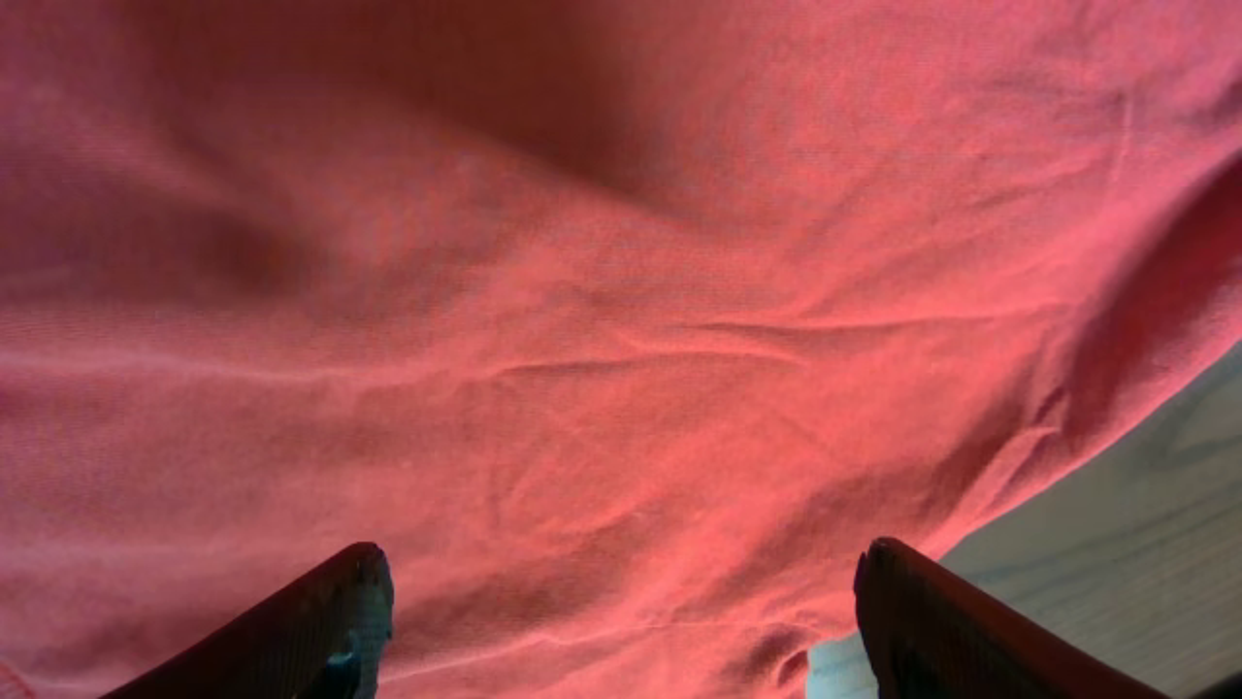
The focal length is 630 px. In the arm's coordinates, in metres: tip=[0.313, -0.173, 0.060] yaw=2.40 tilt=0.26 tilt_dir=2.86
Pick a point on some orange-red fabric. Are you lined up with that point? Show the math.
Orange-red fabric: pixel (610, 299)
Going straight down, the gripper lands at: (557, 392)
Offset right in the image ≈ 0.014 m
Offset up in the image ≈ 0.023 m
Image right, in the arm's axes = (cos(yaw), sin(yaw)) = (cos(2.40), sin(2.40)) = (-0.737, 0.675)
Image up, in the arm's axes = (-sin(yaw), cos(yaw)) = (-0.675, -0.737)
Move = offset right * image right + offset up * image up = 0.014 * (-0.737, 0.675) + 0.023 * (-0.675, -0.737) = (-0.026, -0.008) m
Goal = tip + move = (0.313, -0.173) + (-0.026, -0.008) = (0.287, -0.181) m
Distance to move = sqrt((-0.026)^2 + (-0.008)^2) = 0.027 m
Lined up (within 0.02 m)? 0.027 >= 0.02, so no
